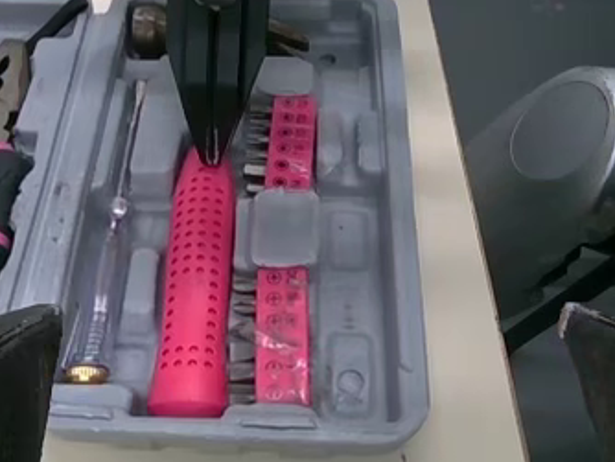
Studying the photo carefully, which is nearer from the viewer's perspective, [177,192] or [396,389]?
[396,389]

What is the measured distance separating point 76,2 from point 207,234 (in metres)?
0.127

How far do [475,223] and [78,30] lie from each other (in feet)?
0.569

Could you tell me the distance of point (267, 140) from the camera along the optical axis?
0.263 meters

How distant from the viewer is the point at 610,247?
363 millimetres

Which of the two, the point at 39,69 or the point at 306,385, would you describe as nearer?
the point at 306,385

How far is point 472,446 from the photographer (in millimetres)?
216

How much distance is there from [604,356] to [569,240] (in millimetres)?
291

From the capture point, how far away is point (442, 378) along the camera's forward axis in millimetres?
228

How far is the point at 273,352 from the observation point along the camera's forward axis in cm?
21.5

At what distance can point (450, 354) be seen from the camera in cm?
23.4

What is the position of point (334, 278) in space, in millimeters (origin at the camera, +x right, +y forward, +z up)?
(9, 239, -16)

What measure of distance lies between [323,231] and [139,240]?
0.205 feet

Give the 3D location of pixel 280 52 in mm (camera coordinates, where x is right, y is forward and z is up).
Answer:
(-11, 291, 71)

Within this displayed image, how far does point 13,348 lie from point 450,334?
0.593 ft

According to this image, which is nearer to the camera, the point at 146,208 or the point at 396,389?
the point at 396,389

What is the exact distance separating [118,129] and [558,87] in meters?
0.228

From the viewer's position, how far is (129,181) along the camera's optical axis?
25.3 centimetres

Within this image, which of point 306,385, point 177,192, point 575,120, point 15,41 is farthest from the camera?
point 575,120

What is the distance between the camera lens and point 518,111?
403 millimetres

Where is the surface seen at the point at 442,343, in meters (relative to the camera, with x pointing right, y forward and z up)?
(0.043, 0.236, -0.036)

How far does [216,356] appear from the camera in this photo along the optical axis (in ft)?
0.694

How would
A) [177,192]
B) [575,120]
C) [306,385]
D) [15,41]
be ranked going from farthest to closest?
[575,120] > [15,41] > [177,192] > [306,385]
